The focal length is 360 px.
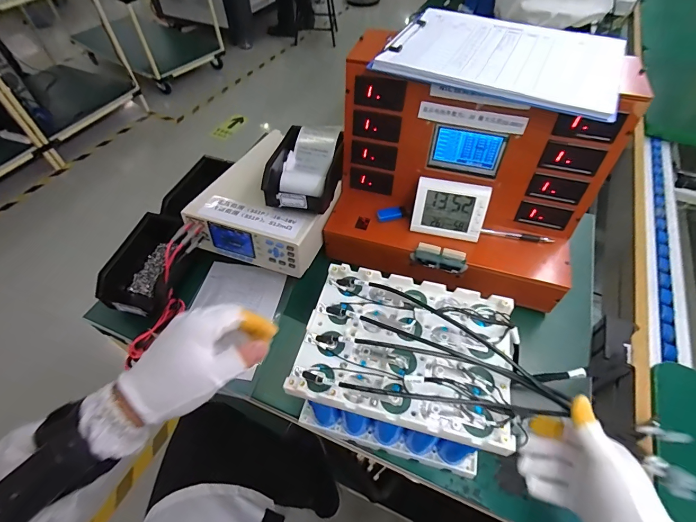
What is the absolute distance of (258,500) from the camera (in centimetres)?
57.5

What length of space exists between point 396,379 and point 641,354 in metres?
0.399

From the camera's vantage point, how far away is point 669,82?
6.222ft

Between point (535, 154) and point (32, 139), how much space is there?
2.369 meters

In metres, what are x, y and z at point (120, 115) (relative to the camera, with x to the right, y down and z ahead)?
(-1.435, -0.920, 2.254)

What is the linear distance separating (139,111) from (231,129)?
63.4cm

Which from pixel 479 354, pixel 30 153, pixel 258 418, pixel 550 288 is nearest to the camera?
pixel 479 354

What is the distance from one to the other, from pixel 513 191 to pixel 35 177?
2.360 meters

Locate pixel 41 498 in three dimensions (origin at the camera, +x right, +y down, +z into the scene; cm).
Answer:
(-20.6, 15.9, 23.9)

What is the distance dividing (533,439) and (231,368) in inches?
13.55

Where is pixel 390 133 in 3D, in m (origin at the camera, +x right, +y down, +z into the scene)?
(0.068, -0.207, 0.577)

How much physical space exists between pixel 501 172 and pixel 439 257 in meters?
0.163

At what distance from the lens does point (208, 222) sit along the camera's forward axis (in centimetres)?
58.7

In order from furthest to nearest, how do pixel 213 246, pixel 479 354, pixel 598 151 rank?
pixel 213 246
pixel 598 151
pixel 479 354

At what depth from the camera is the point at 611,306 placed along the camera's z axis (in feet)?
2.213

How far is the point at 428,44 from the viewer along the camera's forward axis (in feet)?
1.755

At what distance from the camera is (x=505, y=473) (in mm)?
459

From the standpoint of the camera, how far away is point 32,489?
0.233 meters

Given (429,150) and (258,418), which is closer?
(429,150)

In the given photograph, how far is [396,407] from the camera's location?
14.85 inches

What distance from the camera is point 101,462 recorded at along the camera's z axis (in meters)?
0.272

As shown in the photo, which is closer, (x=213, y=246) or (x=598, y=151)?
(x=598, y=151)

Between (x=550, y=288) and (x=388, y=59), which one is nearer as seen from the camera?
(x=388, y=59)
